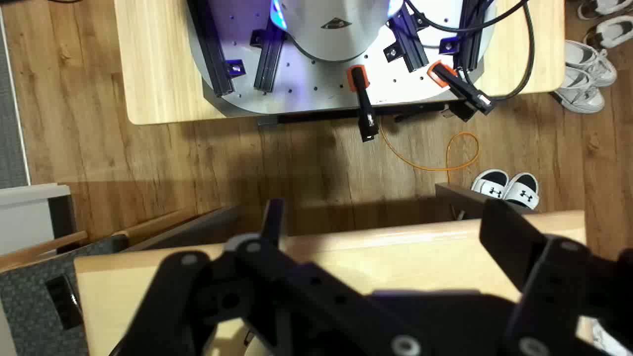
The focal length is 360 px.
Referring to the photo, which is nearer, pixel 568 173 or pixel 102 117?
pixel 568 173

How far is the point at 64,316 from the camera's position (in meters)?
1.035

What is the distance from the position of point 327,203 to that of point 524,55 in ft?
3.230

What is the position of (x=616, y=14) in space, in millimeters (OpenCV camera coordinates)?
(1015, -561, 1237)

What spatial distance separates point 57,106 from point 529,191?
6.188ft

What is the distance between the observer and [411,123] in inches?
54.30

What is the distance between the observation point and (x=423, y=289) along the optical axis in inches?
24.37

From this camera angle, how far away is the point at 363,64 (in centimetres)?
54.5

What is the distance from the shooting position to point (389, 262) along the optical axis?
62.0 cm

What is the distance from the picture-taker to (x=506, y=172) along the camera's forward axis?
1363 mm

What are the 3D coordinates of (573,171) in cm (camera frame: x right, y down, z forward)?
(94.0, -2.6, 133.9)

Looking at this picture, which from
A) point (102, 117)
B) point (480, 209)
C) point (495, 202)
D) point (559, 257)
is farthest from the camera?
point (102, 117)

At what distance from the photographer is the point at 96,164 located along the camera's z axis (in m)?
1.514

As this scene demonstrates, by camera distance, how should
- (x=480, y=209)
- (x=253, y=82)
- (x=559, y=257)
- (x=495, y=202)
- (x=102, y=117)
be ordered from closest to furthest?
(x=559, y=257), (x=495, y=202), (x=253, y=82), (x=480, y=209), (x=102, y=117)

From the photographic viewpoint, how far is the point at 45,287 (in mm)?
1034

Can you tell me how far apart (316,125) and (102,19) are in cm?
95.9

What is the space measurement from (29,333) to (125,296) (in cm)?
65.1

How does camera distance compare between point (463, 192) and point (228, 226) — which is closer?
point (463, 192)

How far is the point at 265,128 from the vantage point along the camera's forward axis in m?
1.429

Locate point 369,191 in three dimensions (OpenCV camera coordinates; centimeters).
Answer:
(19.8, 4.9, 141.9)

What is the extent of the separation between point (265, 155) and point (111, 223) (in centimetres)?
72.8

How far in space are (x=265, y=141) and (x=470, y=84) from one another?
3.342 ft

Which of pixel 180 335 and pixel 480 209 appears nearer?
pixel 180 335
